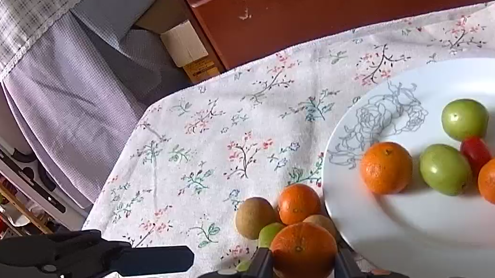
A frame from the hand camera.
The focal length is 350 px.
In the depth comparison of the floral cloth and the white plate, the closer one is the white plate.
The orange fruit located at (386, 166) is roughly 33 mm across.
